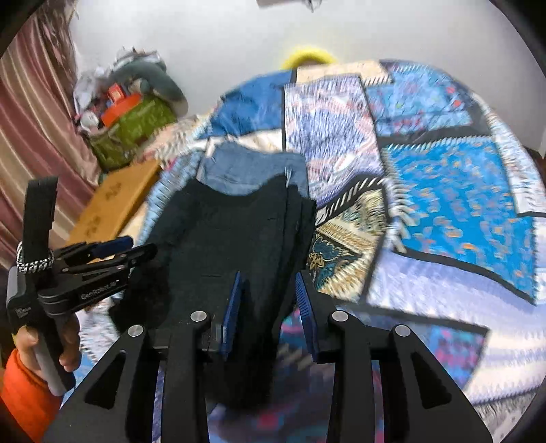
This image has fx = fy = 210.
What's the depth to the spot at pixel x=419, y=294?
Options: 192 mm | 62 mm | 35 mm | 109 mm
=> 109 mm
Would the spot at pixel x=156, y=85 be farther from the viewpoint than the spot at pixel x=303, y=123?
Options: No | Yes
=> Yes
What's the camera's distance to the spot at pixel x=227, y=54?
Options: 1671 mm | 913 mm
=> 913 mm
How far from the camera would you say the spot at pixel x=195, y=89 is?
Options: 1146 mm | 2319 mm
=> 1146 mm
